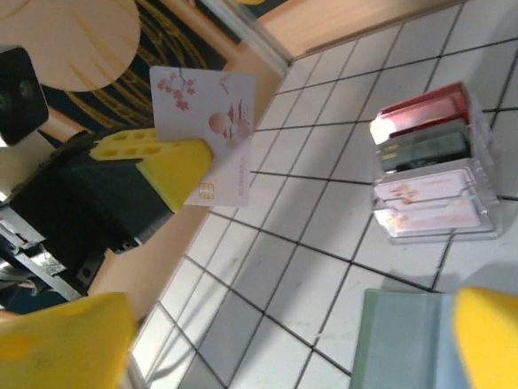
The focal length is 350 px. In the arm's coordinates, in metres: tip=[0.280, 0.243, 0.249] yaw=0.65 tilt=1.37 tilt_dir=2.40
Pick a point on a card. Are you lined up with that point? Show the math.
Card: at (200, 104)
Where the gripper would land if lowered straight down: below the picture
Offset right in the picture ≈ -0.038 m
Offset up in the picture ≈ 0.120 m
Picture right, in the arm's axes = (cos(yaw), sin(yaw)) = (cos(0.65), sin(0.65)) = (0.796, 0.605)
Picture up, in the arm's axes = (-sin(yaw), cos(yaw)) = (-0.605, 0.796)
Move = offset right × picture right + offset up × picture up = -0.038 × (0.796, 0.605) + 0.120 × (-0.605, 0.796) = (-0.103, 0.073) m
Target = tip + move = (0.280, 0.243) + (-0.103, 0.073) = (0.177, 0.316) m
Length of the move = √((-0.103)² + 0.073²) = 0.126 m
Lined up (within 0.02 m)? 0.126 ≥ 0.02, so no
